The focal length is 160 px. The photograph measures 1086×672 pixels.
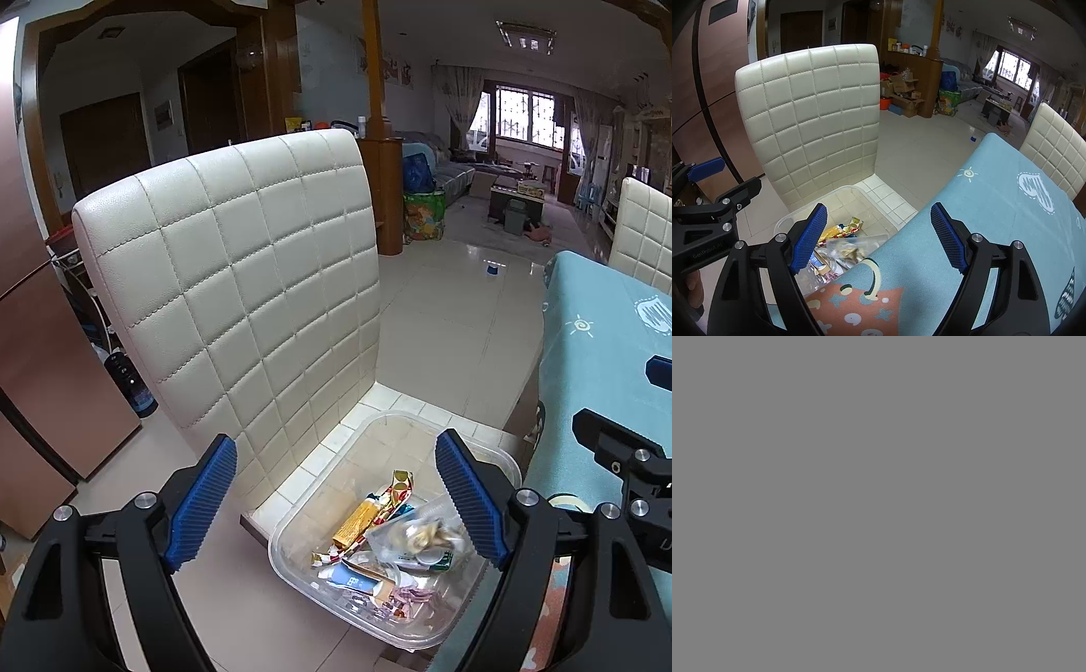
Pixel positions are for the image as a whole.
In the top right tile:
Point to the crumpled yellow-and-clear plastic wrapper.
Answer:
(846, 251)

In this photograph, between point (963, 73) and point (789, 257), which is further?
point (963, 73)

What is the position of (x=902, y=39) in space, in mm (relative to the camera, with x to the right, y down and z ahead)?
(381, -1984, 1890)

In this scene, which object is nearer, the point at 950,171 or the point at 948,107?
the point at 950,171

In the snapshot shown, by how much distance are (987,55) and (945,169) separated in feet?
16.89

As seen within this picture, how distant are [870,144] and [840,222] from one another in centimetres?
29.0

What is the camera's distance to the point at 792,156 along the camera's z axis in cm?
38.7

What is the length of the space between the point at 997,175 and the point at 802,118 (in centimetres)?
48.4

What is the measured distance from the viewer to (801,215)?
14.34 inches

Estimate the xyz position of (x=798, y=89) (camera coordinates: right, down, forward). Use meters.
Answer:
(-0.190, -0.182, 0.313)

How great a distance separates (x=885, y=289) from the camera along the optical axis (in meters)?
0.14

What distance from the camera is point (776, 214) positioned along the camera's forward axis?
0.95m

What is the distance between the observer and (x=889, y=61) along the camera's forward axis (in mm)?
2039

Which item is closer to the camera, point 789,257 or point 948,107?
point 789,257

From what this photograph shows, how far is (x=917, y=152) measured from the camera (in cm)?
154.6

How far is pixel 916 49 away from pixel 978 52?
12.785ft

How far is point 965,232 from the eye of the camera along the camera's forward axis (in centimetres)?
7.7

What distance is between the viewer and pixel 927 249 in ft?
0.58
